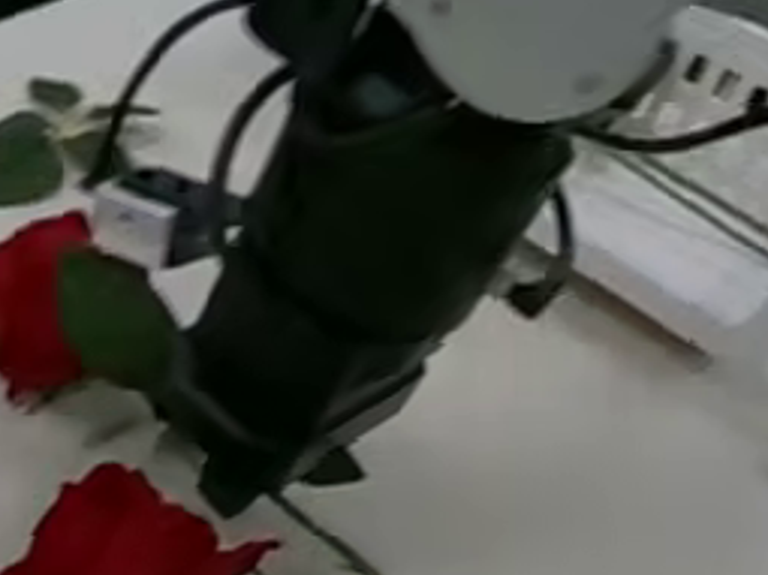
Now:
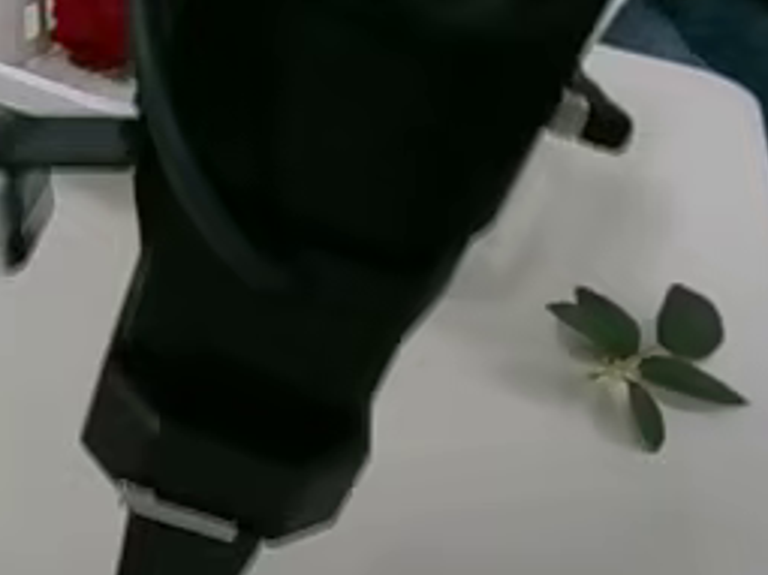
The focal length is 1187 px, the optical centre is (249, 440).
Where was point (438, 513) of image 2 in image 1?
out of view
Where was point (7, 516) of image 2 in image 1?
hidden
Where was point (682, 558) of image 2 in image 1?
out of view
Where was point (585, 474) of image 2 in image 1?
out of view
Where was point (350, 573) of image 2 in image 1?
out of view
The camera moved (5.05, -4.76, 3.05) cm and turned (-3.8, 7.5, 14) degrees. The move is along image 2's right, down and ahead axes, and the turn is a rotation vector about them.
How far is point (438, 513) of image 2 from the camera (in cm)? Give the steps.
In image 1: out of view, so can't triangulate
Depth by eye: about 52.6 cm
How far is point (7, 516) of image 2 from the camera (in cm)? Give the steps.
In image 1: hidden, so can't triangulate
Depth by eye: about 48.9 cm
